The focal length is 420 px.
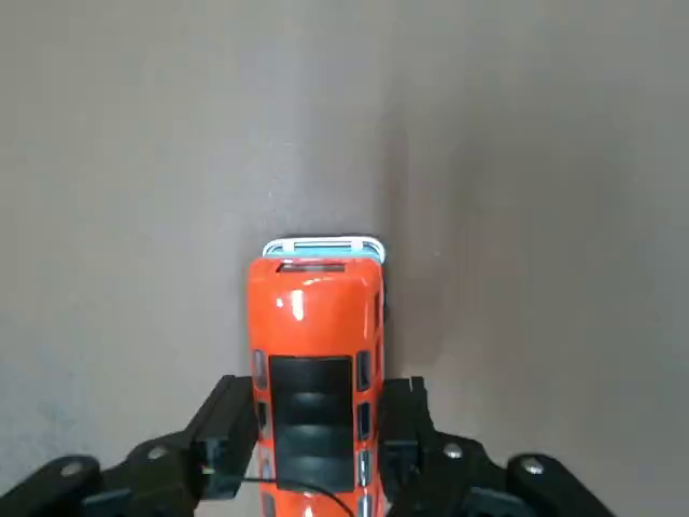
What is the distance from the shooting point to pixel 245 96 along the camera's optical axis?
173 millimetres

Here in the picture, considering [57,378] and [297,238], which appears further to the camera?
[57,378]

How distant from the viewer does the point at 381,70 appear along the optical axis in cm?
16.8

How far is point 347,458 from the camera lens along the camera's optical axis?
139 mm

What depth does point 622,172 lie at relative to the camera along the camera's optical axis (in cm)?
16.8

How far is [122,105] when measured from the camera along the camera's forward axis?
0.177 metres

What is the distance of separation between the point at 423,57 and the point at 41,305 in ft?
0.675

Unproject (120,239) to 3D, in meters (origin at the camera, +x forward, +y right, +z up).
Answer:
(0.188, -0.103, 0.011)

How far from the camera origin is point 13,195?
7.38 inches

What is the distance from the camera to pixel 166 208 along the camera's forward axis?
0.184 metres

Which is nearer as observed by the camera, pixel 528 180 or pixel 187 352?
pixel 528 180

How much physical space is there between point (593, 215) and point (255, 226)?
14.3cm

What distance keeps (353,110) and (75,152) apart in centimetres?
12.4

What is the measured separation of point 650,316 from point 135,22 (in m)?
0.250

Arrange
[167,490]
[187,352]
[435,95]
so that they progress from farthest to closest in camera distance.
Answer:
[187,352] → [435,95] → [167,490]

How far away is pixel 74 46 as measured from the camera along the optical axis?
0.174 meters

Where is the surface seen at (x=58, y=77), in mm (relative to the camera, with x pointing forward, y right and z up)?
(177, -124, 80)

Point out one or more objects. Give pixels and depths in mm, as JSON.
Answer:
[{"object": "orange-and-blue bus", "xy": [318, 372], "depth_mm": 134}]
